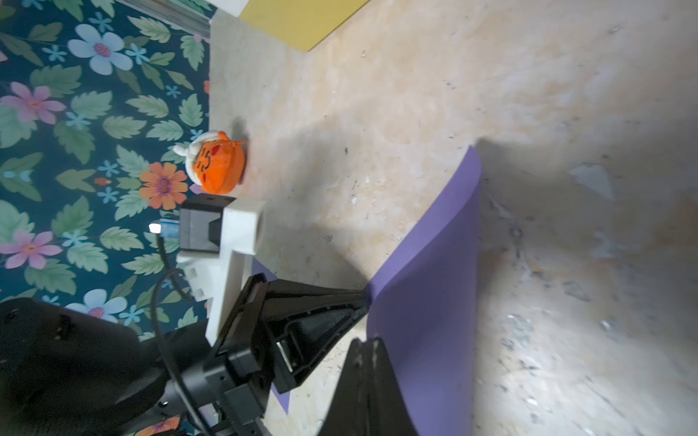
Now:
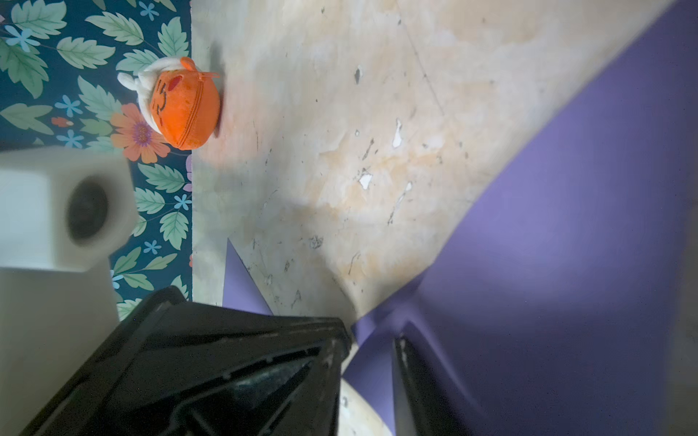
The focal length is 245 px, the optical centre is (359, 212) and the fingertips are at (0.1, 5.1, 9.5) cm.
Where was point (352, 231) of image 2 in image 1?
[348, 226]
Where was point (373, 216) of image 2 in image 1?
[359, 217]
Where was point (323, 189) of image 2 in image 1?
[330, 208]
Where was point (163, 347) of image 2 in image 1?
[276, 297]
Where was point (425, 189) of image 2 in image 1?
[381, 200]
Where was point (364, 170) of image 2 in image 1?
[353, 195]
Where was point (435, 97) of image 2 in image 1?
[381, 162]
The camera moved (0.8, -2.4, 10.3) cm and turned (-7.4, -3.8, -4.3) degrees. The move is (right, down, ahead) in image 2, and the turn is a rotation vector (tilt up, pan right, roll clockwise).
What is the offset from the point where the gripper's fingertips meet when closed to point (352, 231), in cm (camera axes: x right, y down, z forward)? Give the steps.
In image 1: (348, 226)
Lens distortion: small
With the camera's turn undone = (348, 226) rotated by (7.4, 3.8, 4.3) degrees = (364, 194)
Shift in y = 194 - 231 = -37 px
Pixels from centre = 194 - 212 = -18 px
Depth = (focal length * move down - pixels from centre * move ahead) / shift = (245 * (-2.4) - (-18) * 10.3) / (-37) = (-588 - (-185.4)) / (-37) = -402.6 / (-37) = 10.9 cm
Right of the camera = (x - centre x) * depth / focal length = (352 - 359) * 10.9 / 245 = -0.3 cm
Down from the camera = (y - centre y) * depth / focal length = (231 - 212) * 10.9 / 245 = 0.8 cm
Offset = (right, down, depth) - fingertips = (-0.3, 0.8, 10.9) - (0.1, 5.1, 9.5) = (-0.4, -4.3, 1.4) cm
Would the fingertips close on that exact spot? no
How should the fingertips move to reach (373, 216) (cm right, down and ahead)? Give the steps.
In image 1: (359, 217)
Lens distortion: small
With the camera's turn undone = (359, 217) rotated by (7.4, 3.8, 4.3) degrees = (376, 186)
Shift in y = 186 - 216 = -30 px
Pixels from centre = 186 - 212 = -26 px
Depth = (focal length * move down - pixels from centre * move ahead) / shift = (245 * (-2.4) - (-26) * 10.3) / (-30) = (-588 - (-267.8)) / (-30) = -320.2 / (-30) = 10.7 cm
Right of the camera = (x - centre x) * depth / focal length = (373 - 359) * 10.7 / 245 = 0.6 cm
Down from the camera = (y - centre y) * depth / focal length = (216 - 212) * 10.7 / 245 = 0.2 cm
Offset = (right, down, depth) - fingertips = (0.6, 0.2, 10.7) - (0.1, 5.1, 9.5) = (0.5, -4.9, 1.2) cm
Would the fingertips close on that exact spot? no
